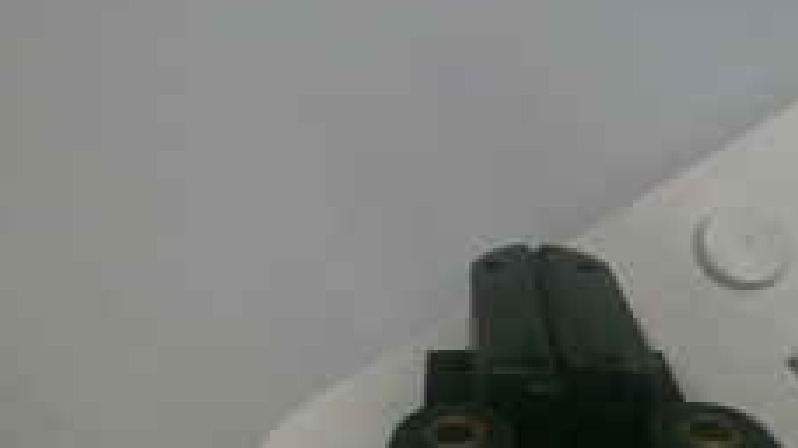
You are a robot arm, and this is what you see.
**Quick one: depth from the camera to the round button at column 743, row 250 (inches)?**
Its depth is about 4.8 inches.

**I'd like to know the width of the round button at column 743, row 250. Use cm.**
Maybe 1.4 centimetres.

